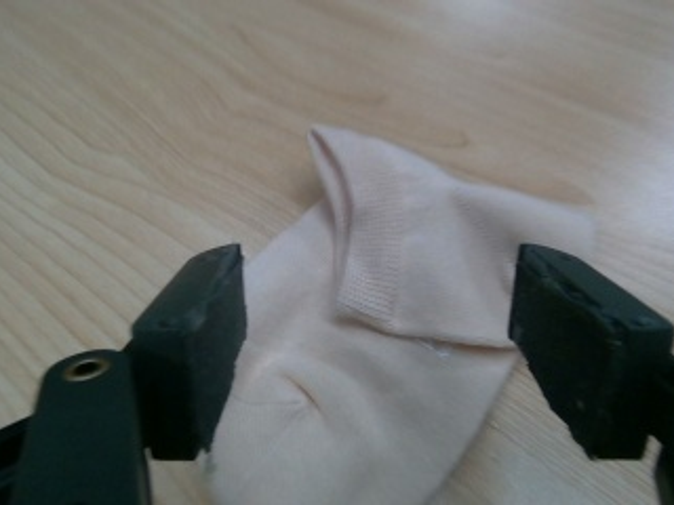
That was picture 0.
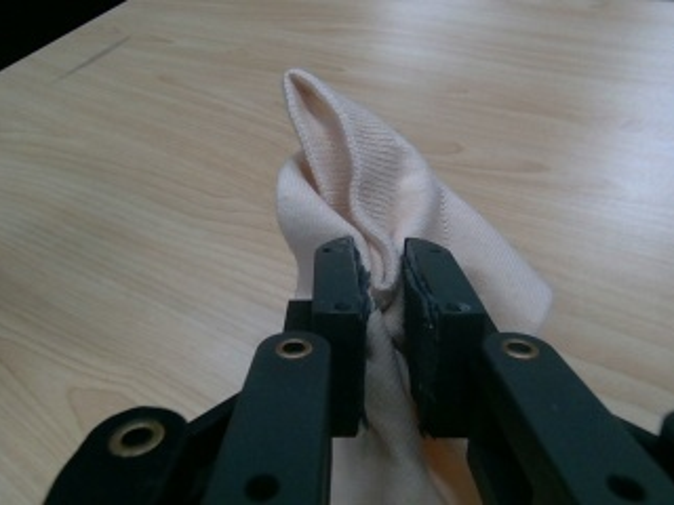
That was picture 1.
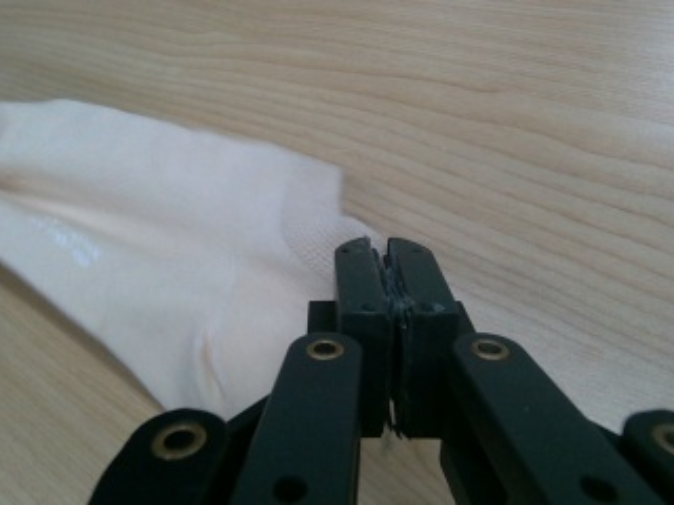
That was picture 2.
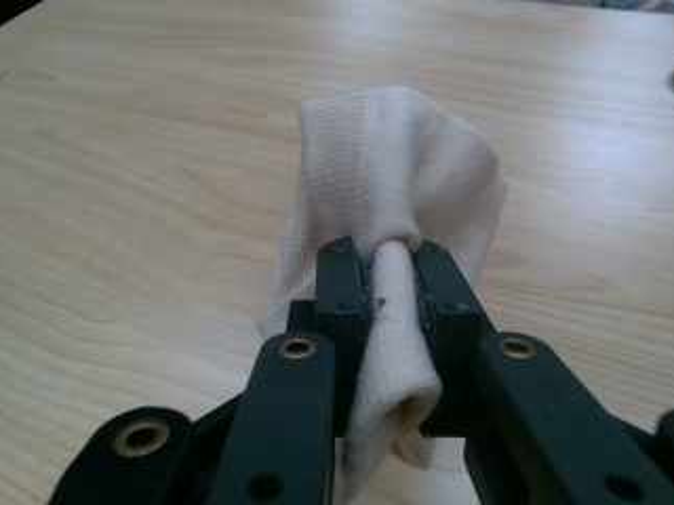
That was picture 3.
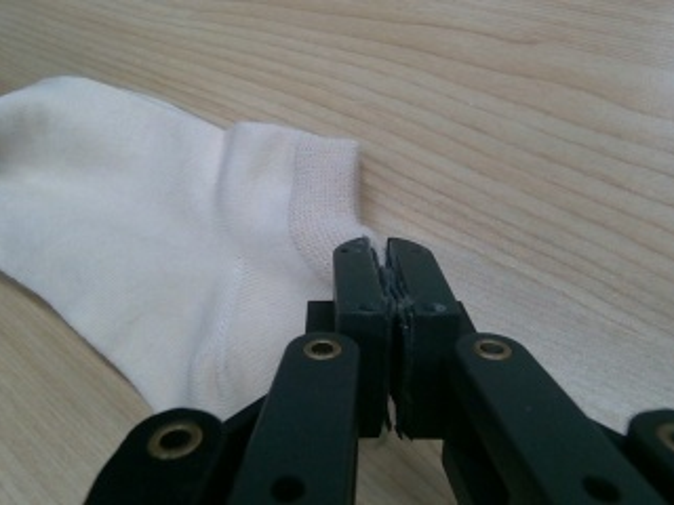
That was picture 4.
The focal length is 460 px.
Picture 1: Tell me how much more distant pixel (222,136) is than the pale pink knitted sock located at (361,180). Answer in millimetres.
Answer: ~197 mm
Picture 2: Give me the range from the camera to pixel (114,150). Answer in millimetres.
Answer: ~174 mm
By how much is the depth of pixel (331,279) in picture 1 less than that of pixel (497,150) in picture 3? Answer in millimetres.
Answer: 160 mm
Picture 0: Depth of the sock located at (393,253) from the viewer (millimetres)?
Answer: ~153 mm
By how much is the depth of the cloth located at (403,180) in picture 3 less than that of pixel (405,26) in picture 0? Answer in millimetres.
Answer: 132 mm
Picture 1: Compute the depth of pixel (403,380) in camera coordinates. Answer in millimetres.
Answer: ~92 mm
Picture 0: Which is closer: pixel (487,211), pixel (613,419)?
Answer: pixel (613,419)
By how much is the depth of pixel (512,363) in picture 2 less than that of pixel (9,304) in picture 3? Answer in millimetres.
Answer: 148 mm
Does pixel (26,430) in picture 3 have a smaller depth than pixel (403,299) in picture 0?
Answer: no
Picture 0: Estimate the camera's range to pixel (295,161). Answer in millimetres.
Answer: ~180 mm
